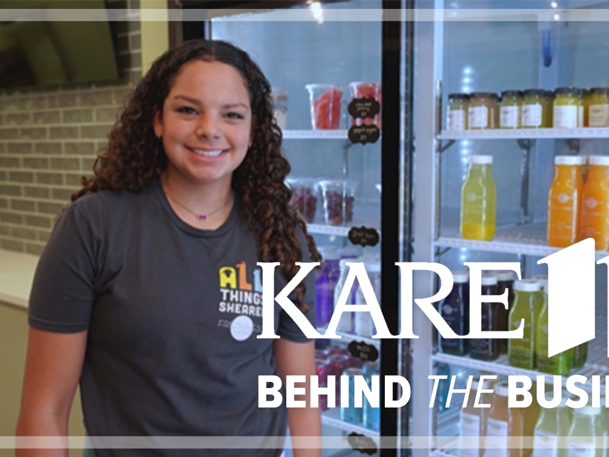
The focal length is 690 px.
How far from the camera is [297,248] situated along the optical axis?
169cm

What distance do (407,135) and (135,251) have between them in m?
0.98

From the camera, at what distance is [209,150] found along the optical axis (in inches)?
60.3

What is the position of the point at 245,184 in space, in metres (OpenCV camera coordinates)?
(-0.15, -0.11, 1.72)

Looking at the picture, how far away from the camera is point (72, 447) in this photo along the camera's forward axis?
2896 mm

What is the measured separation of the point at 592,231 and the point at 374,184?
35.6 inches

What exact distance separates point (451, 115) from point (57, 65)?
2.23 meters

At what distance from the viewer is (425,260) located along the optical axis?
7.09ft

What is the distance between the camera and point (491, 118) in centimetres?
217

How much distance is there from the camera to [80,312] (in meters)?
1.49

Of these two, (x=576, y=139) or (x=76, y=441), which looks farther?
(x=76, y=441)

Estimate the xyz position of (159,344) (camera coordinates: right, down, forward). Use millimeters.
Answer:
(-312, 250, 1513)

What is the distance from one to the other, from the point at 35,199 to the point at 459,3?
2.68m

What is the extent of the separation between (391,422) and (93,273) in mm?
1163

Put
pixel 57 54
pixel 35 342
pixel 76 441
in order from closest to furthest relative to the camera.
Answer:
pixel 35 342
pixel 76 441
pixel 57 54

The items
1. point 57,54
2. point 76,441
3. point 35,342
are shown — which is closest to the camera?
point 35,342

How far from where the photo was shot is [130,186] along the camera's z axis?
158 centimetres

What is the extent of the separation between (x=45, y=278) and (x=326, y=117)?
135cm

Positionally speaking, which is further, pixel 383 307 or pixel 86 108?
pixel 86 108

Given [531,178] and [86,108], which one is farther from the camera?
[86,108]

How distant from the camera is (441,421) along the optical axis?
244 centimetres

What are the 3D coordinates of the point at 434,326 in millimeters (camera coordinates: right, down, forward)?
(426, 321, 2246)

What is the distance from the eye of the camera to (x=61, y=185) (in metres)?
3.72
